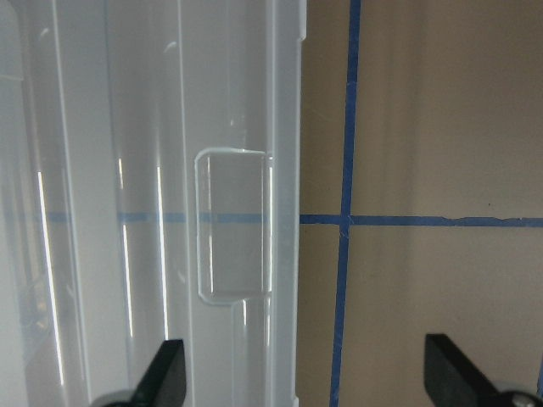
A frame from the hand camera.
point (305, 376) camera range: 443 mm.
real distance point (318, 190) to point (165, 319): 215 mm.
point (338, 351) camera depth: 438 mm.
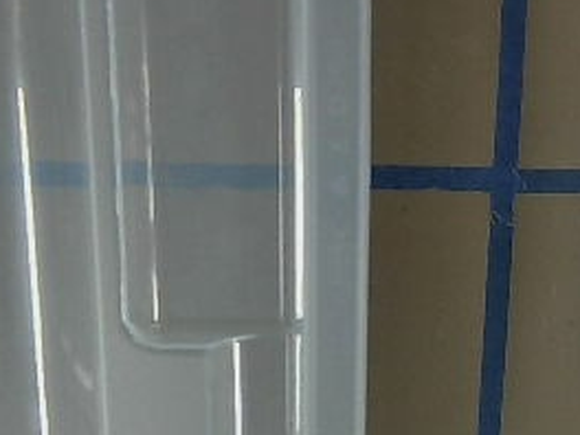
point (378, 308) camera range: 427 mm.
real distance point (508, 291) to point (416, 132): 78 mm.
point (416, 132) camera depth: 412 mm.
